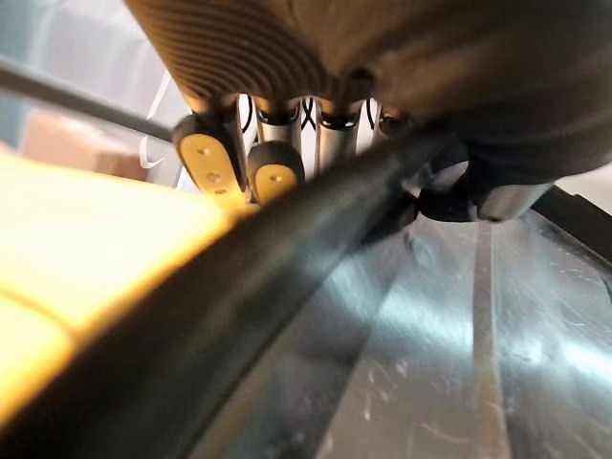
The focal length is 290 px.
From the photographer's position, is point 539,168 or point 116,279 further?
point 116,279

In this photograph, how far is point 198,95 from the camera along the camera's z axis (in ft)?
0.256

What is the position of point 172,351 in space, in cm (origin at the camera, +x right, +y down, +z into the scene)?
(-2.4, 1.9, 4.8)

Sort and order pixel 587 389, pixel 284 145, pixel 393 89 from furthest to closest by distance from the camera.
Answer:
pixel 587 389 > pixel 284 145 > pixel 393 89

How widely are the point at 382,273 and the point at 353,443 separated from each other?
5.8 cm

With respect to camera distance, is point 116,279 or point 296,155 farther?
point 116,279

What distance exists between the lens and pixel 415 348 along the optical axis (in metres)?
0.109

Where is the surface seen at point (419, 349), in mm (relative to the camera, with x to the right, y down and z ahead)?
(40, 42, 109)

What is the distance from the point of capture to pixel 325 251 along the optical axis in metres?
0.070

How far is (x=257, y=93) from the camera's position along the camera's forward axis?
0.237 ft

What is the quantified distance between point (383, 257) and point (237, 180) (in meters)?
0.062

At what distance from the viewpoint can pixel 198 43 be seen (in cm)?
5.9

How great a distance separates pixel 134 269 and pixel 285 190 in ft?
0.378

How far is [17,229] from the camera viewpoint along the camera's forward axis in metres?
0.141

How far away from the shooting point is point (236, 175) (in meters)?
0.105

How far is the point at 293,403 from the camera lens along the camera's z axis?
0.074 metres

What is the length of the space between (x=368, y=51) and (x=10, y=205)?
20.0 cm

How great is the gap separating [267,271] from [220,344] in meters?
0.017

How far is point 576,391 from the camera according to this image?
0.410 feet

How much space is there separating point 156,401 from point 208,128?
73mm

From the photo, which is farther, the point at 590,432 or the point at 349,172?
the point at 590,432

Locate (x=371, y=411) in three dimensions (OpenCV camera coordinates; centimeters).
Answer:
(1.7, 5.0, 8.2)

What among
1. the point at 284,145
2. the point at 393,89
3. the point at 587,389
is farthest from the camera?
the point at 587,389
